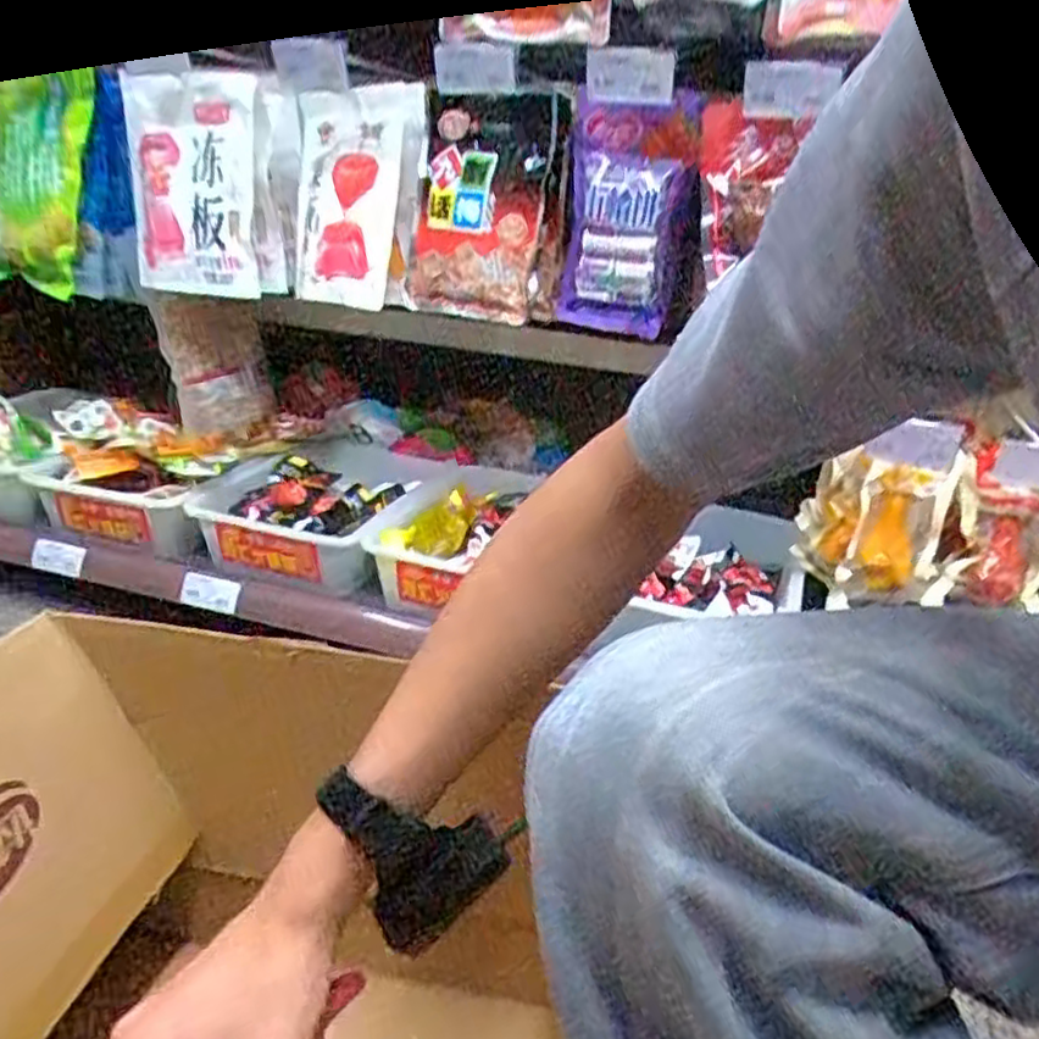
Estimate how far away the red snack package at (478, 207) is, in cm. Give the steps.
Edges: (503, 94), (475, 318)
Real size ≈ 22.6 cm
Apparent size = √((503 − 475)² + (318 − 94)²) = 226 px
Focal length ≈ 860 px
Distance from the camera = focal length × real size ÷ apparent size = 860 × 22.6 ÷ 226 = 86.0 cm
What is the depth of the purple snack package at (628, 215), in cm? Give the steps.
Edges: (677, 90), (651, 340)
Real size ≈ 24.0 cm
Apparent size = √((677 − 651)² + (340 − 90)²) = 251 px
Distance from the camera = focal length × real size ÷ apparent size = 860 × 24.0 ÷ 251 = 82.2 cm
